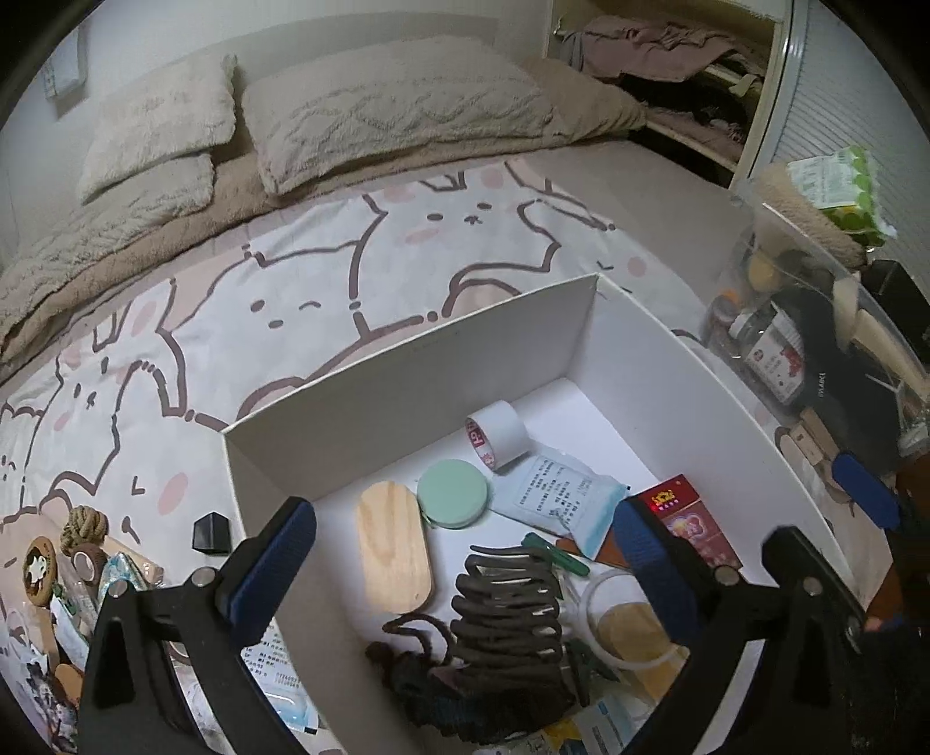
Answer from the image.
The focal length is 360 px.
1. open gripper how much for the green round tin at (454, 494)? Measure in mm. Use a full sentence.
To grasp the green round tin at (454, 494), the gripper must open about 50 mm.
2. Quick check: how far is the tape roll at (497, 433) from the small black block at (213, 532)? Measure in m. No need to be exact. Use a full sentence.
Between the tape roll at (497, 433) and the small black block at (213, 532), the distance is 0.22 m.
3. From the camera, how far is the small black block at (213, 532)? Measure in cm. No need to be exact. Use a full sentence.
Along the camera's viewing axis, the small black block at (213, 532) is 20 cm out.
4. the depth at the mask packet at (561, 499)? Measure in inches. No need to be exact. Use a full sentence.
From where the picture was taken, the mask packet at (561, 499) is about 9 in away.
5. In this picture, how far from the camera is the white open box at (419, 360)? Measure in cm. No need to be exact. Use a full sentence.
The estimated depth of the white open box at (419, 360) from the camera is 20 cm.
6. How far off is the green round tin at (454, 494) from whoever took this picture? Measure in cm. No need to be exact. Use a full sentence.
Seen from the camera, the green round tin at (454, 494) lies at a depth of 24 cm.
